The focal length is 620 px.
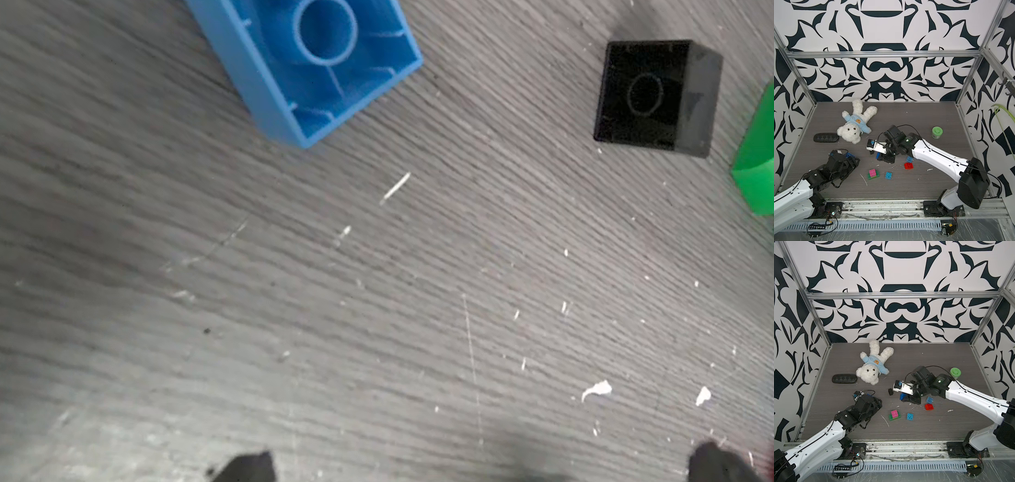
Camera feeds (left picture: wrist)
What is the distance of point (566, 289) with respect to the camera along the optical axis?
0.200 m

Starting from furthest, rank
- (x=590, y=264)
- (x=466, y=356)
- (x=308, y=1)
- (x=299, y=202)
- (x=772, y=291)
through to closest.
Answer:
1. (x=772, y=291)
2. (x=590, y=264)
3. (x=466, y=356)
4. (x=299, y=202)
5. (x=308, y=1)

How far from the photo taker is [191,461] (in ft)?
0.475

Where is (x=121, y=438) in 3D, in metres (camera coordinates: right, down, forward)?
(-0.050, 0.035, 0.136)

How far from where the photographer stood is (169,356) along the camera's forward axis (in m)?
0.137

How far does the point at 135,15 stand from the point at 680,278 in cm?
20.9

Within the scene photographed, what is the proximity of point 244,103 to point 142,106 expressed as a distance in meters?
0.019

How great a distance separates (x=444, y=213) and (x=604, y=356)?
0.090 metres

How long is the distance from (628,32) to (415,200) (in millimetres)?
97

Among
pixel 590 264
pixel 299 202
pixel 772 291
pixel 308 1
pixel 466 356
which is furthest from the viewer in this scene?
pixel 772 291

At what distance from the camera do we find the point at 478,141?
0.553 feet

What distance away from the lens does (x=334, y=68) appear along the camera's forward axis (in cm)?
12.3

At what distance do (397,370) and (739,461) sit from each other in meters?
0.097

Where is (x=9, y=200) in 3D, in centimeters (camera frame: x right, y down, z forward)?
(-6.4, -0.8, 11.7)

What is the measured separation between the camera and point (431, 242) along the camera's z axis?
0.548 feet

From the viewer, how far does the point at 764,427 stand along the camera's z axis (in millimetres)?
301

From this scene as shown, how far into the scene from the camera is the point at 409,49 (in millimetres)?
124

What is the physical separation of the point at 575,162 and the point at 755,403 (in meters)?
0.182

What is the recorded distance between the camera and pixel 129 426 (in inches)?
5.36

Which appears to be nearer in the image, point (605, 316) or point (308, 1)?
point (308, 1)

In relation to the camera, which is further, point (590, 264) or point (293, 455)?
point (590, 264)

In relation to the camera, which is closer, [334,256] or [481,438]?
[334,256]

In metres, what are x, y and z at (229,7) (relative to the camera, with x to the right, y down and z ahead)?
(-0.026, -0.037, 0.104)
